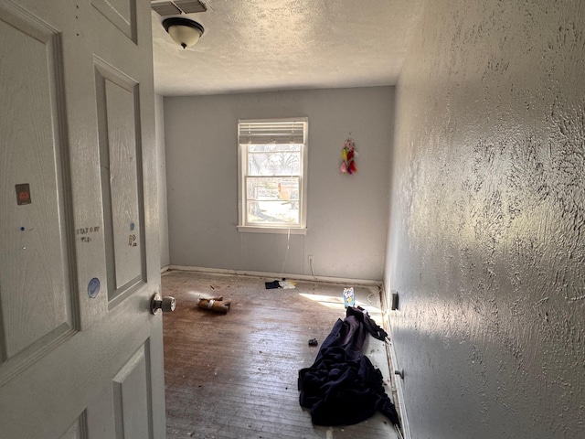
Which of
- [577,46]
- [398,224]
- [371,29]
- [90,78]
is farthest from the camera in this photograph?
[398,224]

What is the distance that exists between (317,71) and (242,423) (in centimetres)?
306

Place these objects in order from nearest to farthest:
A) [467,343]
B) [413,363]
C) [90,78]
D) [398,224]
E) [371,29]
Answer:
[90,78] → [467,343] → [413,363] → [371,29] → [398,224]

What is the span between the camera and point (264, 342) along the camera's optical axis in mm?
2586

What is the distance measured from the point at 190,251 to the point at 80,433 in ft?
12.5

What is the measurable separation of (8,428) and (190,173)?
3.95 m

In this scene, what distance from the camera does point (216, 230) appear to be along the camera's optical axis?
13.9 ft

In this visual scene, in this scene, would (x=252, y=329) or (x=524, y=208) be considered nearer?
(x=524, y=208)

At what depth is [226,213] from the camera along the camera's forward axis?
4.18m

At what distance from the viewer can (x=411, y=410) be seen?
154 cm

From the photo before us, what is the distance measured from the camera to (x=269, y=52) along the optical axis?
2.59 meters

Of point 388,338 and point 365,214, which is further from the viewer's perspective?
point 365,214

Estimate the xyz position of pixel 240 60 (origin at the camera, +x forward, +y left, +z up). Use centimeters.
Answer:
(278, 48, 147)

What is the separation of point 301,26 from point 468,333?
2.18 metres

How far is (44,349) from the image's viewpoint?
584 mm

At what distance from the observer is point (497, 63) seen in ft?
2.36

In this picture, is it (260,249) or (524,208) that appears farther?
(260,249)

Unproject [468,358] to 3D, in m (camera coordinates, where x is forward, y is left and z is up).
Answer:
(0.81, -0.48, -0.38)

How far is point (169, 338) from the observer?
2.63 m

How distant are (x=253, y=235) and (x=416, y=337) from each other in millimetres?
2897

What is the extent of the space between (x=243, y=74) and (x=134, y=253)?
110 inches

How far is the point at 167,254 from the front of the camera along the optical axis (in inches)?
173

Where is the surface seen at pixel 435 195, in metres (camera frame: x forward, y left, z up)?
(1.27, -0.61, 0.10)
